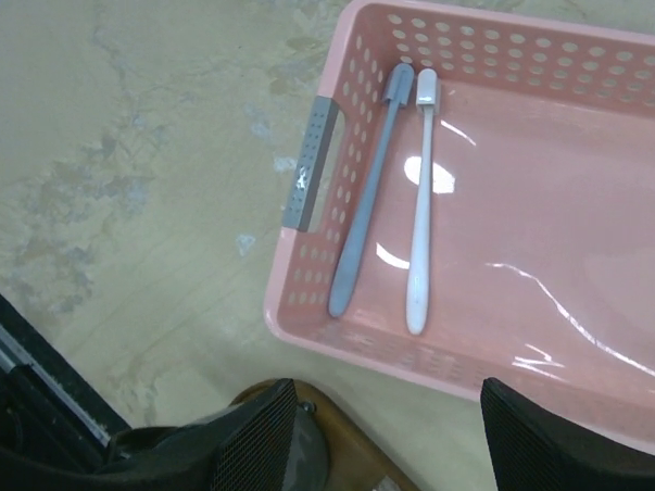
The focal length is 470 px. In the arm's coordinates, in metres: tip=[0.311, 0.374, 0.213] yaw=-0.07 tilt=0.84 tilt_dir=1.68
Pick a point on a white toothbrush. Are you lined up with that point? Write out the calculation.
White toothbrush: pixel (427, 82)
Where the gripper would land if lowered vertically: (443, 341)
Offset right in the picture: about -0.007 m
Offset up in the picture: about 0.180 m
Picture right, in the arm's axes = (cos(yaw), sin(yaw)) = (cos(-0.07), sin(-0.07)) = (0.998, -0.070)
Picture up, in the arm's axes = (-sin(yaw), cos(yaw)) = (0.070, 0.998)
Move = offset right * picture right + offset up * picture up = -0.007 * (0.998, -0.070) + 0.180 * (0.070, 0.998) = (0.006, 0.180) m
Goal = tip + move = (0.311, 0.374) + (0.006, 0.180) = (0.317, 0.554) m
Length of the move = sqrt(0.006^2 + 0.180^2) = 0.180 m
Lined up (within 0.02 m)? 0.180 >= 0.02, so no
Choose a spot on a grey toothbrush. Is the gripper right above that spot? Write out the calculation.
Grey toothbrush: pixel (395, 97)
Where the gripper would land if lowered vertically: (443, 341)
Offset right in the picture: about -0.029 m
Offset up in the picture: about 0.171 m
Picture right, in the arm's axes = (cos(yaw), sin(yaw)) = (cos(-0.07), sin(-0.07)) = (0.998, -0.070)
Picture up, in the arm's axes = (-sin(yaw), cos(yaw)) = (0.070, 0.998)
Move = offset right * picture right + offset up * picture up = -0.029 * (0.998, -0.070) + 0.171 * (0.070, 0.998) = (-0.017, 0.173) m
Goal = tip + move = (0.311, 0.374) + (-0.017, 0.173) = (0.294, 0.547) m
Length of the move = sqrt((-0.017)^2 + 0.173^2) = 0.174 m
Lined up (within 0.02 m)? 0.174 >= 0.02, so no
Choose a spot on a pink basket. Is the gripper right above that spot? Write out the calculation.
Pink basket: pixel (635, 151)
Where the gripper would land if lowered vertically: (443, 341)
Offset right in the picture: about 0.133 m
Offset up in the picture: about 0.131 m
Picture right, in the arm's axes = (cos(yaw), sin(yaw)) = (cos(-0.07), sin(-0.07)) = (0.998, -0.070)
Picture up, in the arm's axes = (-sin(yaw), cos(yaw)) = (0.070, 0.998)
Move = offset right * picture right + offset up * picture up = 0.133 * (0.998, -0.070) + 0.131 * (0.070, 0.998) = (0.142, 0.121) m
Goal = tip + move = (0.311, 0.374) + (0.142, 0.121) = (0.453, 0.495) m
Length of the move = sqrt(0.142^2 + 0.121^2) = 0.187 m
Lined up (within 0.02 m)? 0.187 >= 0.02, so no
